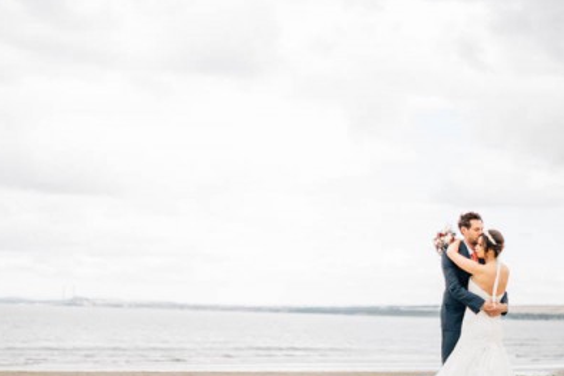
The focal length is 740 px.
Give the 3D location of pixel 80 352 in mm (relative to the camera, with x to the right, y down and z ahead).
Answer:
(-13259, 10832, 47888)

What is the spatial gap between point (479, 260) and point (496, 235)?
401 millimetres

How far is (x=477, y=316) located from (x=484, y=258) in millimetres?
843

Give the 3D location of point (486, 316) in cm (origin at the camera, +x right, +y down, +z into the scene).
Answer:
(257, 162, 956)

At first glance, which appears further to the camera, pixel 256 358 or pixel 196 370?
pixel 256 358

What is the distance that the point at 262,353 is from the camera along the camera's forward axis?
52.7 meters

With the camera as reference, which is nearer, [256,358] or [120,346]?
[256,358]

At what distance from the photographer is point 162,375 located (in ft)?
100

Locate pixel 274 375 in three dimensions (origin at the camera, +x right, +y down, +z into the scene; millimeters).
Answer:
(-323, 7978, 31621)

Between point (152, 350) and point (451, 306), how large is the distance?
46.0 m

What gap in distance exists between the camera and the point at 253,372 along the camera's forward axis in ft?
109

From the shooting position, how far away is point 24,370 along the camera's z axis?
3068 cm

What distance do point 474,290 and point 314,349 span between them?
5556 centimetres

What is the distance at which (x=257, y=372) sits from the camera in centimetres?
3315

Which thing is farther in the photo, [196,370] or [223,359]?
[223,359]

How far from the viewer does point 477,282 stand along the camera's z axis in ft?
30.5

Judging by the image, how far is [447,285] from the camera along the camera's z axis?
369 inches

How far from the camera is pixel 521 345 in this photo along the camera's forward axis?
71.3 m

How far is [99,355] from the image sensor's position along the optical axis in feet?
149

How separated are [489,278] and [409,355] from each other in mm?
49139

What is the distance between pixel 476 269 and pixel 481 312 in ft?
2.46

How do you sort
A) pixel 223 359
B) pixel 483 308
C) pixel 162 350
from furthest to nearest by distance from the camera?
pixel 162 350 → pixel 223 359 → pixel 483 308

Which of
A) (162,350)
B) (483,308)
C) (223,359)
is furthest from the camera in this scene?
(162,350)
